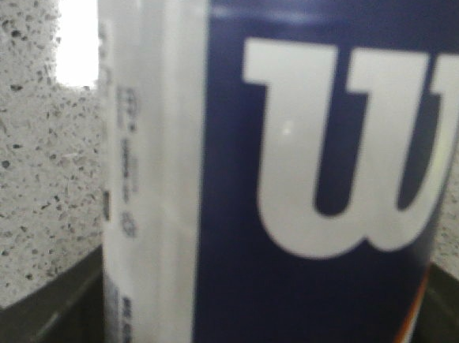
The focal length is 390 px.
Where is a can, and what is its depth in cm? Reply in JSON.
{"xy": [285, 98], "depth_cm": 5.0}
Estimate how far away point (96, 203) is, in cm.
14.3
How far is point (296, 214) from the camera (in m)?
0.054
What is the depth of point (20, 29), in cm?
12.6
